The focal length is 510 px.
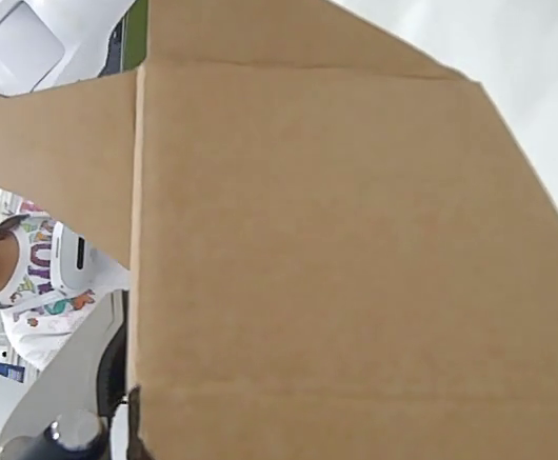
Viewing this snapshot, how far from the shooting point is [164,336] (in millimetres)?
69

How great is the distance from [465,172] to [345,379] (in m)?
0.053

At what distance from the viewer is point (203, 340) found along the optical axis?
7.0 centimetres

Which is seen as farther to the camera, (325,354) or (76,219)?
(76,219)

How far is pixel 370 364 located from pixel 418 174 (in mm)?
44

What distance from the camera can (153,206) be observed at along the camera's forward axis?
8.5cm

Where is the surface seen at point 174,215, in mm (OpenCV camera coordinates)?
(-18, -3, 84)

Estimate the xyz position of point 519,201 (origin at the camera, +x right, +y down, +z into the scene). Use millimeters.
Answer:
(43, -5, 104)

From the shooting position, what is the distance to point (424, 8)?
377 mm

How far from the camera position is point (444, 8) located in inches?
14.04

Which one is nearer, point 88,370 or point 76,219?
point 88,370

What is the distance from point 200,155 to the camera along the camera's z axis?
95 mm

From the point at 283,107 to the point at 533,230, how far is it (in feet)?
0.168

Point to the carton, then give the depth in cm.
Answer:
(387, 428), 6.9 cm

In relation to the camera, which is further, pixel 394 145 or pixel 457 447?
pixel 394 145

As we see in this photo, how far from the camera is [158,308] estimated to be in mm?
71

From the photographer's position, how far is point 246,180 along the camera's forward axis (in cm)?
9.3

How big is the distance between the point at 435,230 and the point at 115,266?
2.917 feet
